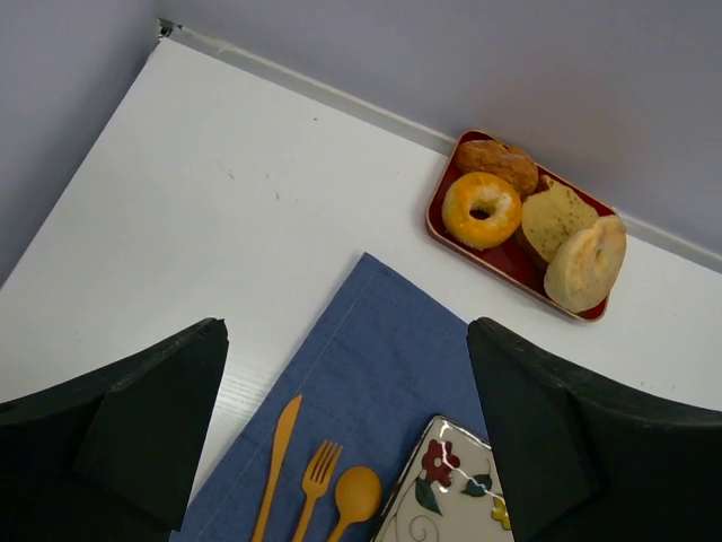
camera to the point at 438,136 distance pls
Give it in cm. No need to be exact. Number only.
56
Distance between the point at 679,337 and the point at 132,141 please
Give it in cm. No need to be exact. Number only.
67
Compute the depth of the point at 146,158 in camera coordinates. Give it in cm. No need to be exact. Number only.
44
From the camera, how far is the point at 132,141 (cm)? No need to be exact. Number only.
45
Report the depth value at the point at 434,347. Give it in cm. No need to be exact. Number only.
45
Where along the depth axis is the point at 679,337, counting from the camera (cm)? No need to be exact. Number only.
54
